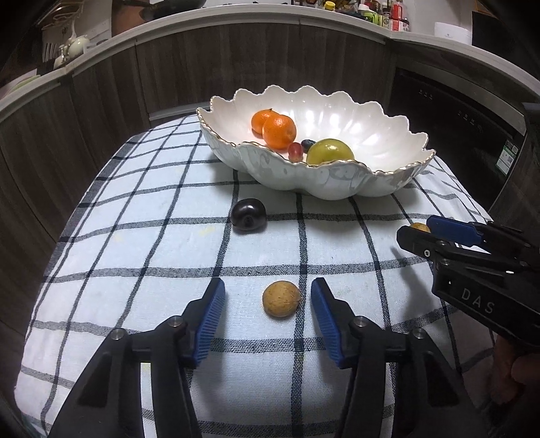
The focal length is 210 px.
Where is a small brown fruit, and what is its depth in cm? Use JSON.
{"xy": [282, 295], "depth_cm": 11.2}
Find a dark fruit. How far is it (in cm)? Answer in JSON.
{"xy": [248, 213], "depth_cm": 15.8}
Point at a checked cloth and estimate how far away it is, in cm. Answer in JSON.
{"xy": [149, 235], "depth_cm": 16.3}
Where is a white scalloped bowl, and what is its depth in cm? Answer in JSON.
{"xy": [381, 142], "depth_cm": 25.1}
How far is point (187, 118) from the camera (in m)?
0.371
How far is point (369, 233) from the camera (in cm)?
16.8
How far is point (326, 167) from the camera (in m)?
0.124
